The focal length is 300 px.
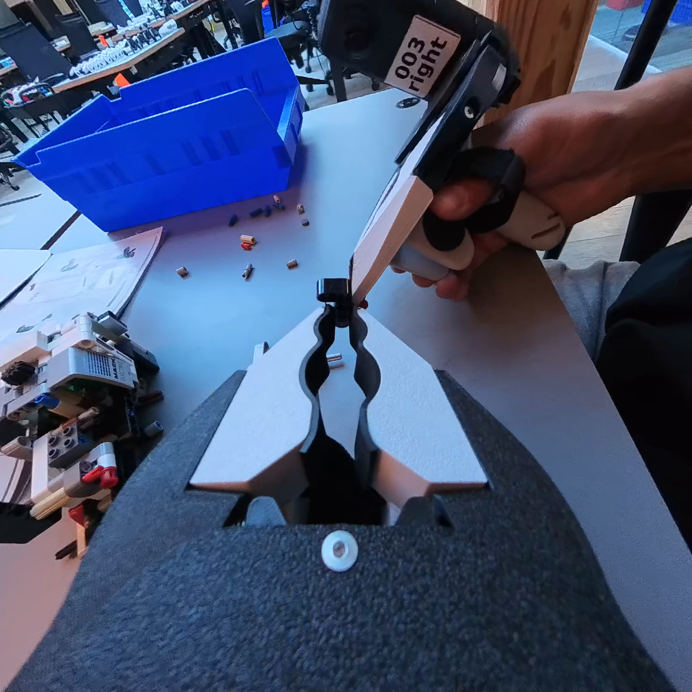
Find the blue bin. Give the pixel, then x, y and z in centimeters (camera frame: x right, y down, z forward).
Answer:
(163,144), at (-19.1, -21.1, 30.7)

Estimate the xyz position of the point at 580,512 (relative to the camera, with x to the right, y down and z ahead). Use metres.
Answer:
(0.103, 0.073, 0.132)

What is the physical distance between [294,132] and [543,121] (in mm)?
295

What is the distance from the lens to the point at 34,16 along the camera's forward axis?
4.326 metres

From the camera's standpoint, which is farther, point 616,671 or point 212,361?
point 212,361

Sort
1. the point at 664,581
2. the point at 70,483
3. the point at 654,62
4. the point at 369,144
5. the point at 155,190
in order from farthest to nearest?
the point at 654,62 > the point at 369,144 > the point at 155,190 > the point at 70,483 > the point at 664,581

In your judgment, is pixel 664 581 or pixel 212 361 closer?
pixel 664 581

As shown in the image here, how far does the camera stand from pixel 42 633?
150mm

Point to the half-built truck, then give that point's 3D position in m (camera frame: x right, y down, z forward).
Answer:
(63,396), at (-0.160, 0.028, 0.167)

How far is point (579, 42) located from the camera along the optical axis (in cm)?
52.4

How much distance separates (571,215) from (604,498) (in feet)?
0.547

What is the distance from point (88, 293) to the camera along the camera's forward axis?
0.318m

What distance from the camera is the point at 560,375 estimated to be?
167mm

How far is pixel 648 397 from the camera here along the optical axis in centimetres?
21.0

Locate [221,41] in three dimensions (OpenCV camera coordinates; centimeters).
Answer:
(-180.8, -439.3, 424.3)

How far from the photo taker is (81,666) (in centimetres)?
3.9

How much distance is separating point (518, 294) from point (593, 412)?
86 millimetres

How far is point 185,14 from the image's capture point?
2.908 metres

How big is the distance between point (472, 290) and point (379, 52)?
156 millimetres
